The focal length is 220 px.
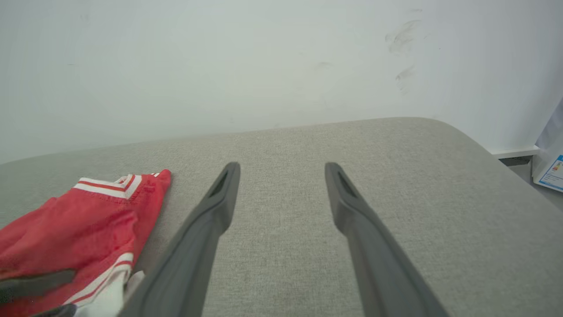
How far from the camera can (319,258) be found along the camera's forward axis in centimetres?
20.3

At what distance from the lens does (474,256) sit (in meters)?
0.190

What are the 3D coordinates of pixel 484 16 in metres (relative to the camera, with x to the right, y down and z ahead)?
(0.487, -0.334, 0.478)

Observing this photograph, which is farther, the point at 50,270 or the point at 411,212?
the point at 411,212

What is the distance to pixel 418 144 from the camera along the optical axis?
1.114 ft

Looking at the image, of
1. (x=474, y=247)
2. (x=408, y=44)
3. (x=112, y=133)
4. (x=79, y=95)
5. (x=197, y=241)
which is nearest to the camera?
(x=197, y=241)

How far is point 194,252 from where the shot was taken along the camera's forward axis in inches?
2.49

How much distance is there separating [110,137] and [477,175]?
2.942 feet

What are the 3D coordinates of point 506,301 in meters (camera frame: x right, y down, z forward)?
(0.184, 0.118, 0.159)

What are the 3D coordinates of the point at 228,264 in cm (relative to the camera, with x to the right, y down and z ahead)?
(-5.0, 10.4, 20.5)

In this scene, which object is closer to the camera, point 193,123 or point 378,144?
point 378,144

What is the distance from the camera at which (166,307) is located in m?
0.050

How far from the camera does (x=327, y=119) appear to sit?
24.96 inches

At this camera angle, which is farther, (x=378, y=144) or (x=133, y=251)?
(x=378, y=144)

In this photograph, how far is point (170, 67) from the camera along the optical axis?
54.7 centimetres

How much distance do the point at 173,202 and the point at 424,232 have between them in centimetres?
29.5

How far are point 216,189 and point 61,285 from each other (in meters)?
0.192

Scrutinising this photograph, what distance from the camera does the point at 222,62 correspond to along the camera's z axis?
0.543m

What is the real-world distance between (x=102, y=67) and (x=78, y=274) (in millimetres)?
585

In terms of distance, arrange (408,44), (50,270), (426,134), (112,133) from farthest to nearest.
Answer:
(112,133) > (408,44) > (426,134) > (50,270)

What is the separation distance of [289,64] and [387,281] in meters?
0.557

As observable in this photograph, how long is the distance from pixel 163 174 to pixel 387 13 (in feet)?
1.880

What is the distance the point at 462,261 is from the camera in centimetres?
18.8
